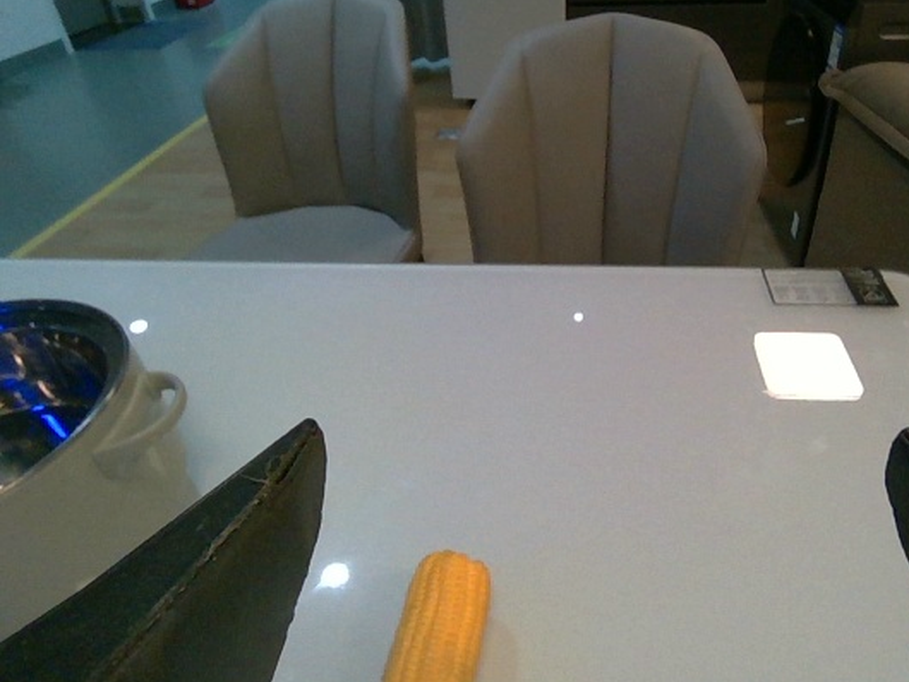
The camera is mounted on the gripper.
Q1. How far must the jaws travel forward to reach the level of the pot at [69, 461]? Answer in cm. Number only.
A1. 21

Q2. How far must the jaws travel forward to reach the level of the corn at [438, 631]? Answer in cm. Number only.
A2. 16

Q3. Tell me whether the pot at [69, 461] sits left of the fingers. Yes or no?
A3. yes

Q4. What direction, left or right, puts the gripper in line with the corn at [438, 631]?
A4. left

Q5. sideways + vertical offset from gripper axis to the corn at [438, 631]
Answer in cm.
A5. left 7, then down 28

